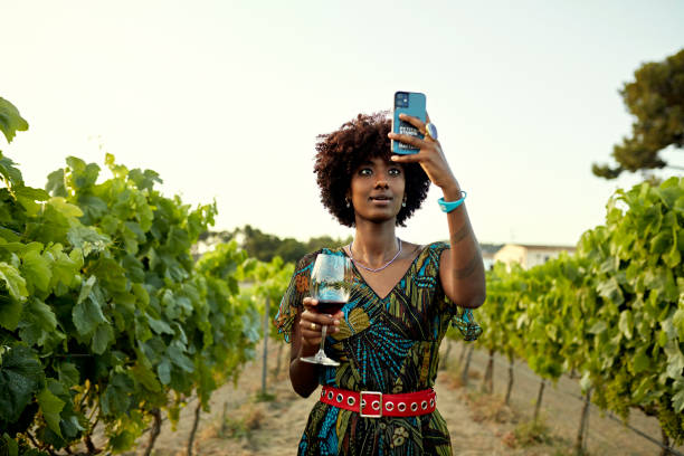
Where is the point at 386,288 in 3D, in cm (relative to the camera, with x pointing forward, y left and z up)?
(218, -17, -23)

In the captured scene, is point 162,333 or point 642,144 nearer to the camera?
point 162,333

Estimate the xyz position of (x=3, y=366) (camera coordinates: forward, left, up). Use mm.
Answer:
(1857, 1087, -444)

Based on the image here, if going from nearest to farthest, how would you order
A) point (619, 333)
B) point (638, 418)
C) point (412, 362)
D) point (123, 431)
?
point (412, 362), point (123, 431), point (619, 333), point (638, 418)

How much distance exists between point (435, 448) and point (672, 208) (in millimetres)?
3049

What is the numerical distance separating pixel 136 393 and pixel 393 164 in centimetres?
226

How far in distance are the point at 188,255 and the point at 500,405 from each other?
21.3 ft

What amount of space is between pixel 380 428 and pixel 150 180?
9.27ft

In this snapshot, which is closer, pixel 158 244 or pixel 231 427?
pixel 158 244

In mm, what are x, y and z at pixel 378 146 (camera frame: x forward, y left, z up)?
(2305, -145, 323)

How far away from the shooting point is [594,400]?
219 inches

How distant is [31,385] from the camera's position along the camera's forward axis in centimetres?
187

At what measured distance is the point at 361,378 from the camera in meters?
2.08

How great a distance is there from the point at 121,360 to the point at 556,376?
5.90 metres

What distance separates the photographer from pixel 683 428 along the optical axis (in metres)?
4.05

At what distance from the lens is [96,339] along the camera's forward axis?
2607 millimetres

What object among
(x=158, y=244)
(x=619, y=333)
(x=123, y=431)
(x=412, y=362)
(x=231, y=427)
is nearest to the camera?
(x=412, y=362)

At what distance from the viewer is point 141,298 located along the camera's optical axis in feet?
10.2

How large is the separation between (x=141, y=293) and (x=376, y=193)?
1.53 meters

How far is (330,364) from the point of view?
1963mm

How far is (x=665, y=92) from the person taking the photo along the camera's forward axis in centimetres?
2405

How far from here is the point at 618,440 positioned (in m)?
7.95

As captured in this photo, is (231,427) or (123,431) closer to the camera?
(123,431)
